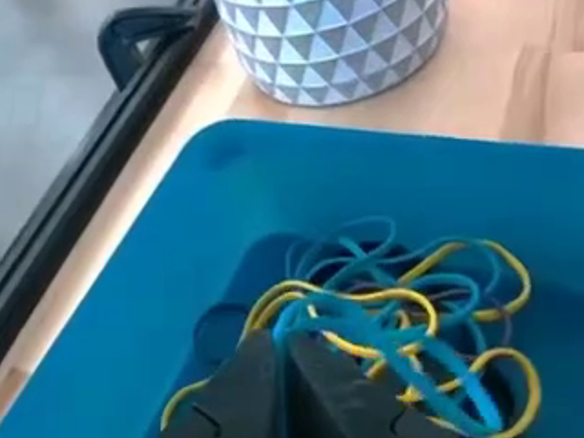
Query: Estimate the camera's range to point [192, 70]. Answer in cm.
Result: 42.0 cm
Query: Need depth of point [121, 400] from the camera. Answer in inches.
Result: 9.3 in
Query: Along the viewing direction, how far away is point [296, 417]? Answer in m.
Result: 0.087 m
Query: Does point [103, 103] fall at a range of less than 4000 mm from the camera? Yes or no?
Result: yes
